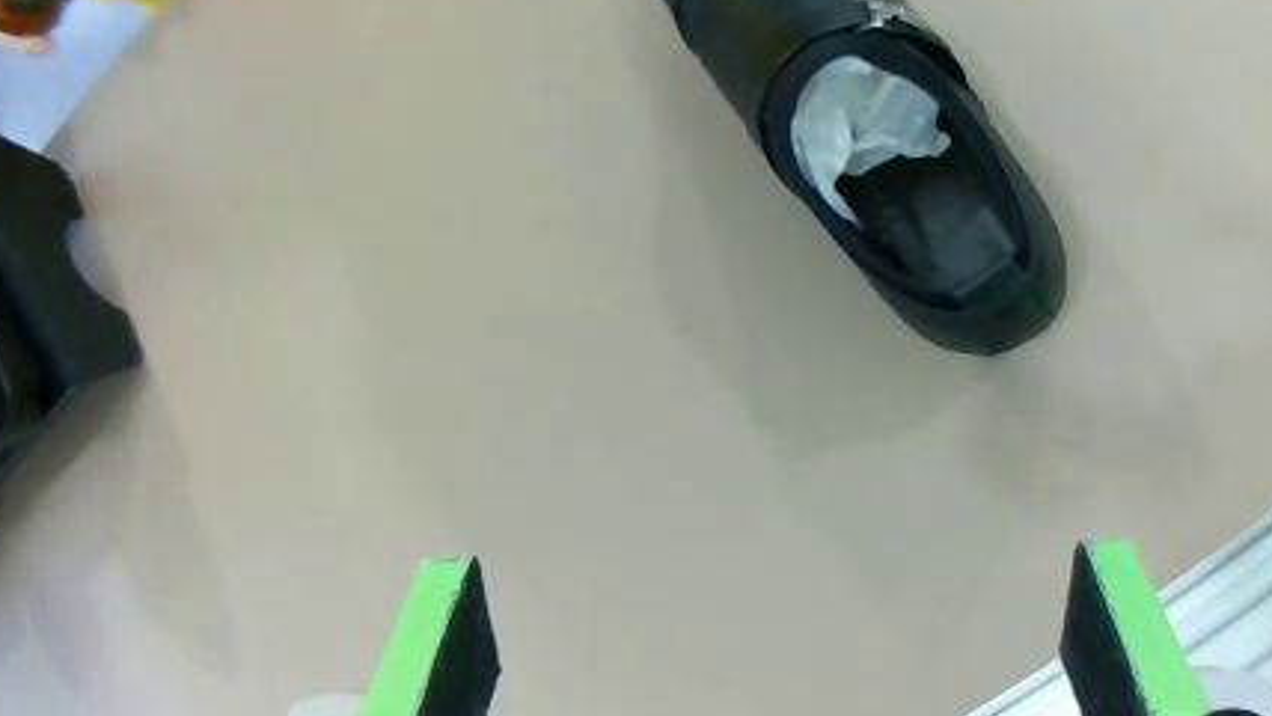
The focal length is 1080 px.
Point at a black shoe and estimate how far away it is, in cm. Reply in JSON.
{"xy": [952, 236], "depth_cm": 41.4}
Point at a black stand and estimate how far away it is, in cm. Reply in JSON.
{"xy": [22, 206], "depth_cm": 55.3}
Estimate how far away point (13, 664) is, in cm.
60.4
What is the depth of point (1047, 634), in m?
0.434
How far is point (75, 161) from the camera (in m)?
0.623
